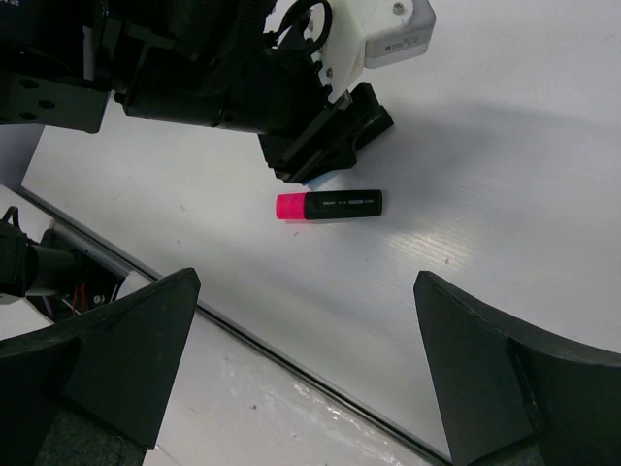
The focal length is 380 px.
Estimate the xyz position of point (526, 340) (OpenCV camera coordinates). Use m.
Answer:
(0.043, 0.023, 0.079)

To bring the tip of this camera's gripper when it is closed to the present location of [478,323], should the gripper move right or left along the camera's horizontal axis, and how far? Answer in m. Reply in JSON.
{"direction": "right", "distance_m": 0.044}

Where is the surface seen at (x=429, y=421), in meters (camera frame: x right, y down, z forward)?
(0.085, 0.148, 0.292)

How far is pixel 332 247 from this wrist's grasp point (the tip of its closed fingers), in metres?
0.209

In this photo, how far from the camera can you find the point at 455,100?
12.99 inches

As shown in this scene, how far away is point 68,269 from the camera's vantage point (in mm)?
489

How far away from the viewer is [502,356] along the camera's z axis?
0.254 ft

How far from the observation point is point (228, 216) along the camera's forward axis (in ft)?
1.381

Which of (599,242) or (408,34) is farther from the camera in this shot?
(599,242)

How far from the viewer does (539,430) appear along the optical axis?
0.065 metres

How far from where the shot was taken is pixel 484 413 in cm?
8.6

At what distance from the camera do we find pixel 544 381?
0.063 m

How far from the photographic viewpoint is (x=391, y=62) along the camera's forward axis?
8.40 inches

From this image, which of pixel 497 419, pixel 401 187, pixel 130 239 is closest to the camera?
pixel 497 419

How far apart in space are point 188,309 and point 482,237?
23.9cm

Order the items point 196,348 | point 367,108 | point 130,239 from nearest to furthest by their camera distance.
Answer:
point 367,108 → point 196,348 → point 130,239

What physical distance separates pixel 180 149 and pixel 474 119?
0.343 meters

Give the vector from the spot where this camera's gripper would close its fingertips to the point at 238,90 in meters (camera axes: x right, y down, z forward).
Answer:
(-0.041, -0.099, 0.070)

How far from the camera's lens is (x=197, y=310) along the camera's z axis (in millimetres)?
418

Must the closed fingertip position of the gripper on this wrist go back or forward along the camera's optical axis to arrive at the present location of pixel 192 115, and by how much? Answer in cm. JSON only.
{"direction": "forward", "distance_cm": 6.6}

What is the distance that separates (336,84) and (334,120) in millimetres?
39

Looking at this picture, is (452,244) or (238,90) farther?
(452,244)

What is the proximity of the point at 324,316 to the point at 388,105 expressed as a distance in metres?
0.206

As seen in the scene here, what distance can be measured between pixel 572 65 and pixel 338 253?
242 millimetres

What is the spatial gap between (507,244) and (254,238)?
23.9cm

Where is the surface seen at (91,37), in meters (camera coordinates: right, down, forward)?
(-0.106, -0.090, 0.176)

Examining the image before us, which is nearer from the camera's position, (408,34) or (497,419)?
(497,419)
